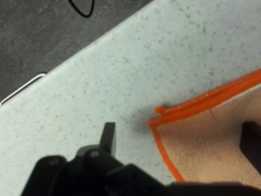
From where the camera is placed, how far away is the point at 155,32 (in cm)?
15.2

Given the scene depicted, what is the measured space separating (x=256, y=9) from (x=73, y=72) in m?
0.127

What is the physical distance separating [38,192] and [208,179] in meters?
0.132

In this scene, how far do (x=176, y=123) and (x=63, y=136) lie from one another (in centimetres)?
9.8

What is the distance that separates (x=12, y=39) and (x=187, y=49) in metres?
1.299

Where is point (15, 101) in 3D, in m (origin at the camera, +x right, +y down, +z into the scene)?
(-0.098, 0.003, 0.201)

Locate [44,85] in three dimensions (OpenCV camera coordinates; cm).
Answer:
(-6.9, -1.0, 18.8)

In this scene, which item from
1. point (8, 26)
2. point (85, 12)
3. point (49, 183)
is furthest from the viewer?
point (8, 26)

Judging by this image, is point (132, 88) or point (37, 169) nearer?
point (37, 169)

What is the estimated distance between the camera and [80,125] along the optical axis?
0.193m

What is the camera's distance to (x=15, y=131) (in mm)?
213

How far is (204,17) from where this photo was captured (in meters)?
0.143

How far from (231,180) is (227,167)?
0.037 ft

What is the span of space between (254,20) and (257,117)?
61mm

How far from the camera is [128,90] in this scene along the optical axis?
0.171 meters

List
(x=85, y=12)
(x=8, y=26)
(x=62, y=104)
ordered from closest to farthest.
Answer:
(x=62, y=104) < (x=85, y=12) < (x=8, y=26)

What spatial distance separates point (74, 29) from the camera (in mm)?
1132

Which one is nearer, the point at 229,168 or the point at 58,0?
the point at 229,168

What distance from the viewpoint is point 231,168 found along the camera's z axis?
0.556 ft

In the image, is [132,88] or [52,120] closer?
[132,88]

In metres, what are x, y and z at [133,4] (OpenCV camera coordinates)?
(0.015, -0.406, 1.021)

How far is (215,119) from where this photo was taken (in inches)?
6.26

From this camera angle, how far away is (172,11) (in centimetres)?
14.6
